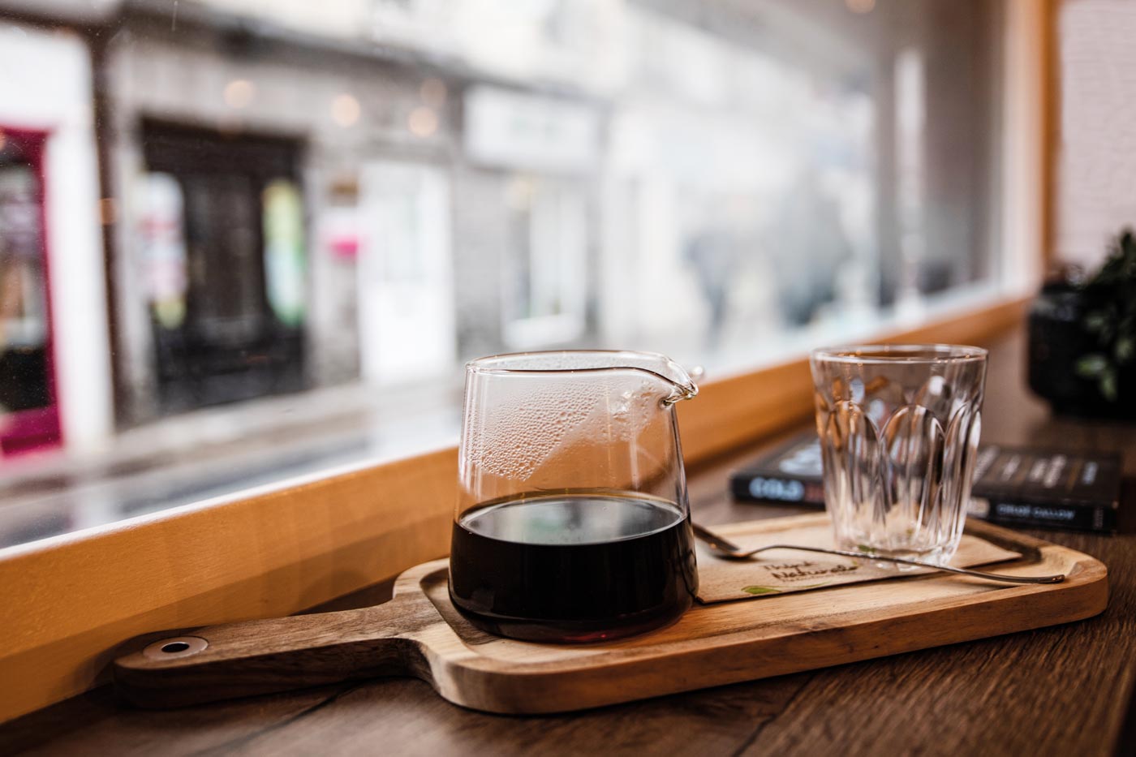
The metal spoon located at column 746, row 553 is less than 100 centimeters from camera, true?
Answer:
yes
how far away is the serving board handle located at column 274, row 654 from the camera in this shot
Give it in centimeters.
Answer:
46.3 centimeters
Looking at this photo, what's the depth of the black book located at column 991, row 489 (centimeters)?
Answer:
66.1 centimeters
